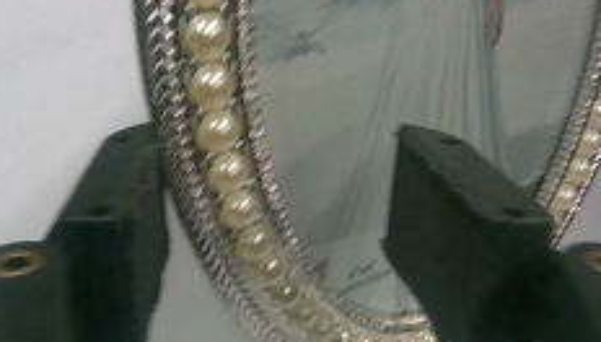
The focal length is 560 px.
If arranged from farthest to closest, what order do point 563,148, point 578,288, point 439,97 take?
1. point 563,148
2. point 439,97
3. point 578,288

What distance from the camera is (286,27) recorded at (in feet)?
0.31

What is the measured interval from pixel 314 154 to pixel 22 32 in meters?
0.20

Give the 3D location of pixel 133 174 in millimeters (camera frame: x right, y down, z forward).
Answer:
(-26, 1, 85)

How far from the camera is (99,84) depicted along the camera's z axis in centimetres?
22.3

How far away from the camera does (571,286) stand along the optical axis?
0.07 m

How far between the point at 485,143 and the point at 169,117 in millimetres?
82

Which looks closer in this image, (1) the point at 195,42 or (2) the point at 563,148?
(1) the point at 195,42

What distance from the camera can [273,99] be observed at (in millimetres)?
96

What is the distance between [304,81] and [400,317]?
5.9 cm

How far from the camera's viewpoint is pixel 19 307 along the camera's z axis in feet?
0.20

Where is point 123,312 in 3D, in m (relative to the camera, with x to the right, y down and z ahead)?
(-0.025, 0.020, 0.075)

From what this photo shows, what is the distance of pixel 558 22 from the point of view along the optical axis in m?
0.14

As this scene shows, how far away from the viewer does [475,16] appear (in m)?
0.12

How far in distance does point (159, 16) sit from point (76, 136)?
13.6cm

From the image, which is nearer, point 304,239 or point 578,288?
point 578,288

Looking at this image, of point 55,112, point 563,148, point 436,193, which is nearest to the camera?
point 436,193

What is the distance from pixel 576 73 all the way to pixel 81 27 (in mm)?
200

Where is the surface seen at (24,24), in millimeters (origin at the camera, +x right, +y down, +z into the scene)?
(-125, -67, 244)

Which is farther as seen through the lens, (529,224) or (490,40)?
(490,40)

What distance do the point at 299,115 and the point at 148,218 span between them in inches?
1.29

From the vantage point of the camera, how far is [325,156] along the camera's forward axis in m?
0.10

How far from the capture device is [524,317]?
84 millimetres
